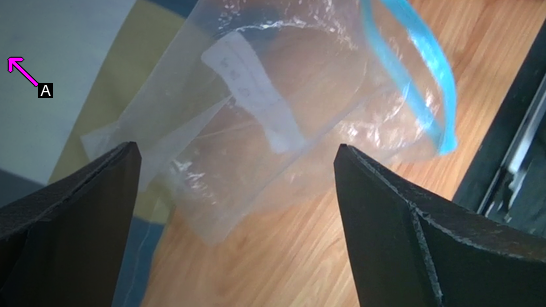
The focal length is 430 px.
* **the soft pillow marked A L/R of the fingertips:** Left.
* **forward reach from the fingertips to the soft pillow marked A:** 17.6 centimeters.
